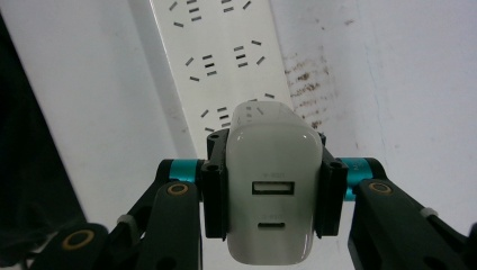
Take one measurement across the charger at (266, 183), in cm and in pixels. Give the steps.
Physical span ≈ 2.9 cm
Opposite edges: (228, 183), (316, 183)
Span in pixels = 316 − 228 = 88 px
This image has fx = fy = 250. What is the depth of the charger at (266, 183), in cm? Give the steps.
Depth = focal length × physical span / span in pixels = 250 × 2.9 / 88 = 8.2 cm
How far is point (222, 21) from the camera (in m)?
0.183
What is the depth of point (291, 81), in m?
0.223
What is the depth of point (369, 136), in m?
0.233
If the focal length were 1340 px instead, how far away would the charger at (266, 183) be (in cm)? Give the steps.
Depth = focal length × physical span / span in pixels = 1340 × 2.9 / 88 = 44.2 cm
